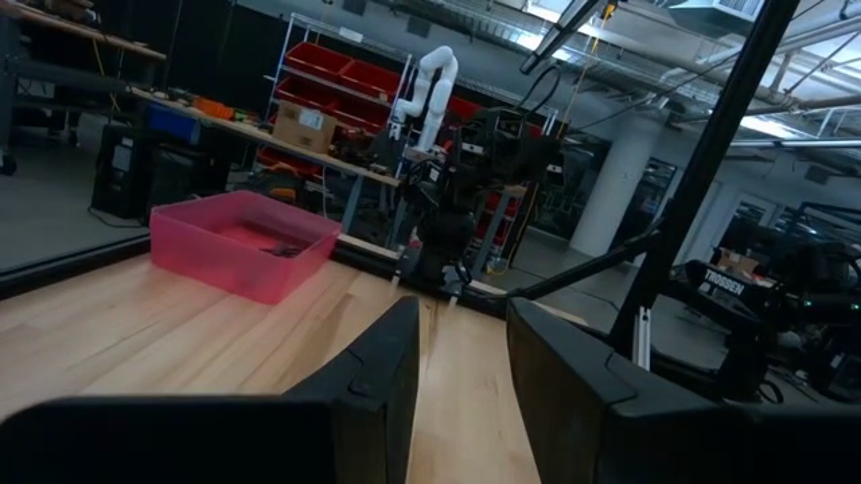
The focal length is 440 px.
**the brown cardboard box how wide**
0.25 m.

**What is the length of the brown cardboard box at its widest or tallest, whichever is longer?**
0.35 m.

